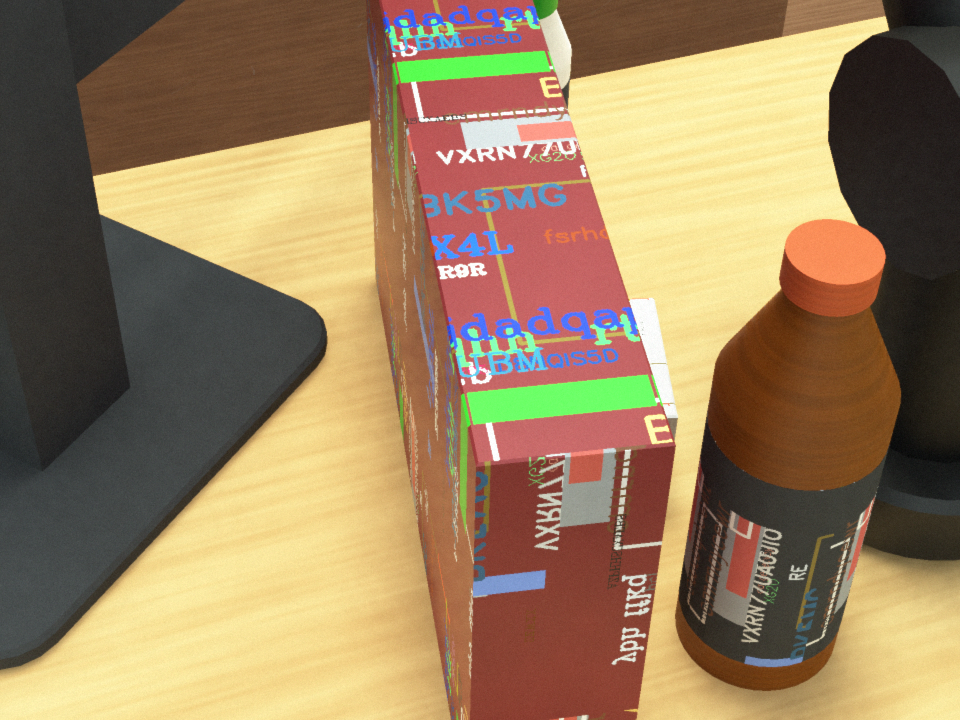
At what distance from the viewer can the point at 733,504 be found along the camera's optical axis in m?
0.569

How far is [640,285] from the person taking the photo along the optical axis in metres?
0.784

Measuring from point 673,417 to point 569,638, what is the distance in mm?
149

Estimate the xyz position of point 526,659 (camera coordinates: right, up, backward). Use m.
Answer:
(0.014, -0.092, -0.529)

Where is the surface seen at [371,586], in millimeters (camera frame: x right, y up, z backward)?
(-41, -86, -659)

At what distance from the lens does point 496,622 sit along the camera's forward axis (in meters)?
0.513

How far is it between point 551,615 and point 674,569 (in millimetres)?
162

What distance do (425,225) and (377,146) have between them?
0.555 ft

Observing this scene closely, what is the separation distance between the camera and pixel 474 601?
50.4 centimetres

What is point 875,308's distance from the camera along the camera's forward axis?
645mm

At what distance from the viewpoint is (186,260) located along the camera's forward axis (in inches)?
30.53

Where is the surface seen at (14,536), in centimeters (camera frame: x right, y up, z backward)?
(-17.8, -6.8, -66.1)

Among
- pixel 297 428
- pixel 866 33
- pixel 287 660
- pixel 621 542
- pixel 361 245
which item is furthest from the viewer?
pixel 866 33

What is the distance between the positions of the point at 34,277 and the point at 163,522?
0.359 ft

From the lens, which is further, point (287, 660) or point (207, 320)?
point (207, 320)

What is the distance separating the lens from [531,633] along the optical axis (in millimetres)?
519

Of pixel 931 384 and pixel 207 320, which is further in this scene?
pixel 207 320

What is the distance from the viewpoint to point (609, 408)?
1.567 feet

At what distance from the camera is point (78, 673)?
629 mm

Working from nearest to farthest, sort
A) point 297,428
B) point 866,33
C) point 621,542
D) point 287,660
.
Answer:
point 621,542 < point 287,660 < point 297,428 < point 866,33

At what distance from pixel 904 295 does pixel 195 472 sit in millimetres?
282

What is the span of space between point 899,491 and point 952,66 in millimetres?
180

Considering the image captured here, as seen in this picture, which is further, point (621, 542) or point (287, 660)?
point (287, 660)
